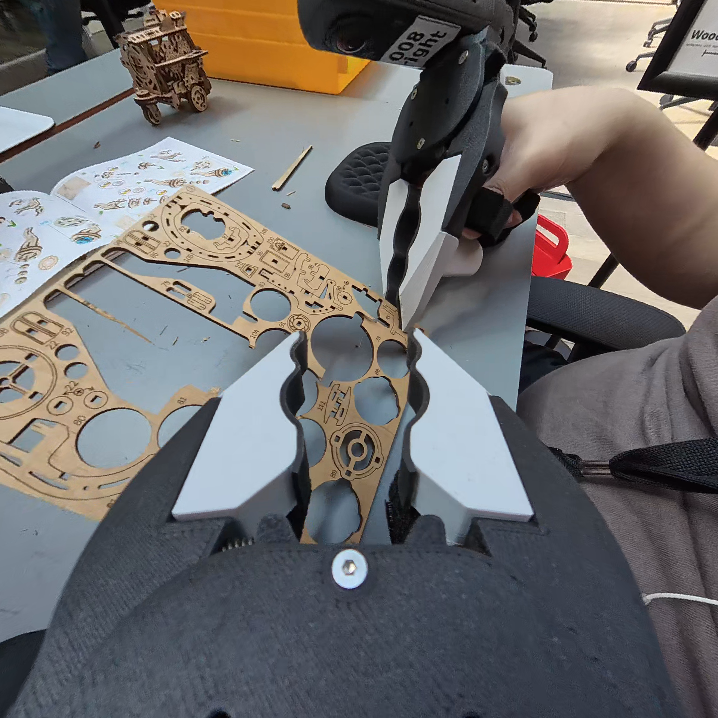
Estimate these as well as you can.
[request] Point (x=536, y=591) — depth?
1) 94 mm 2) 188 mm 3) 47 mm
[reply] 3
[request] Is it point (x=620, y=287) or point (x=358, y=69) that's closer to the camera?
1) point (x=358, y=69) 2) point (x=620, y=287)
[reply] 1
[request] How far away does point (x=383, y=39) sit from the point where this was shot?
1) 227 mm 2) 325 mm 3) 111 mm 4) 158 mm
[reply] 4
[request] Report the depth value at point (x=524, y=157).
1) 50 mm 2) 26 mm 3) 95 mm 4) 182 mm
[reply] 4
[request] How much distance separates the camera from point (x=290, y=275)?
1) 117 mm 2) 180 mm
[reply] 2
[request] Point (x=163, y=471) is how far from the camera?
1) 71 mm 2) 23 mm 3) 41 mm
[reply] 1
